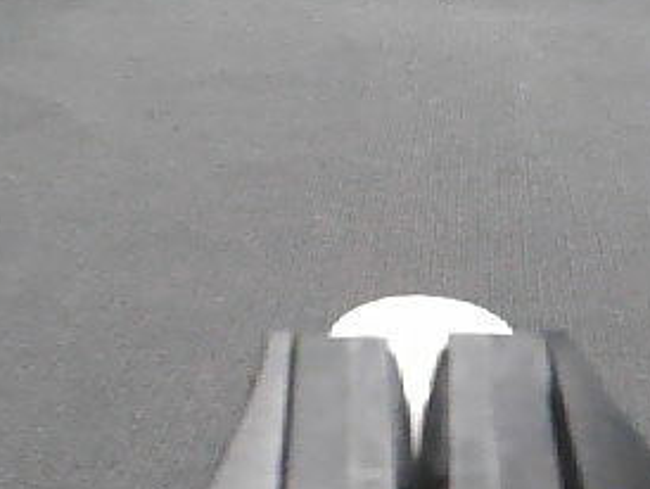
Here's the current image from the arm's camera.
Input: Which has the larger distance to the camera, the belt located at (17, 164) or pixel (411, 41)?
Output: Pixel (411, 41) sits farther back.
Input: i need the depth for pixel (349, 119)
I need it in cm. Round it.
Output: It's about 61 centimetres away.
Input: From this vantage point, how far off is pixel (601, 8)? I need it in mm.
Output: It's roughly 809 millimetres from the lens.
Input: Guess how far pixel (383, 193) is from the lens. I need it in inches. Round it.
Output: It's about 21 inches away.
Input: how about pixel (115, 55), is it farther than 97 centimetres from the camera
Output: no
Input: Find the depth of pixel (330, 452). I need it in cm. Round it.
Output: The camera is 10 centimetres from pixel (330, 452).
